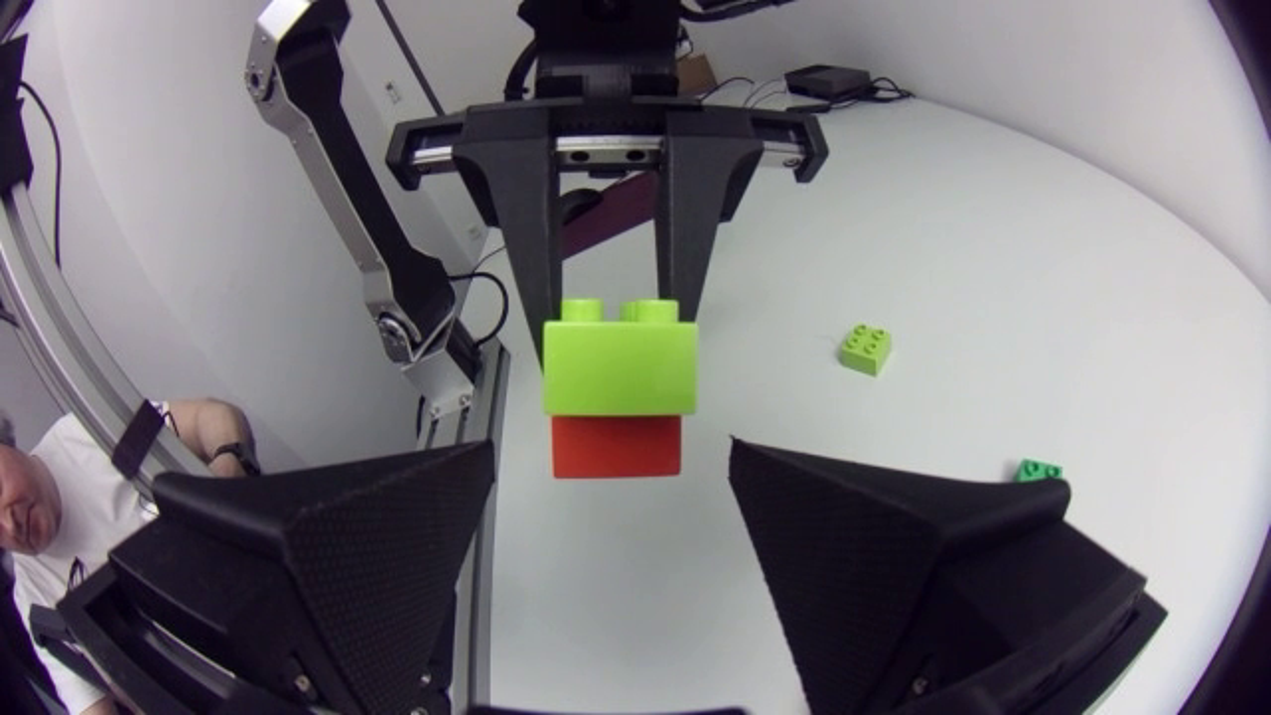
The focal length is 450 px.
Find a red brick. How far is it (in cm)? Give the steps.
Pixel: (614, 445)
Endpoints: (550, 448), (680, 446)
Apparent size = √((680 − 550)² + (448 − 446)²) = 130 px
Real size ≈ 3.1 cm
Distance from the camera = focal length × real size / apparent size = 450 × 3.1 / 130 = 10.7 cm
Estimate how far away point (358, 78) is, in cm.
214.4
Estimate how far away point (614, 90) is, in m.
0.13
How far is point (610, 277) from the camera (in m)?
0.59
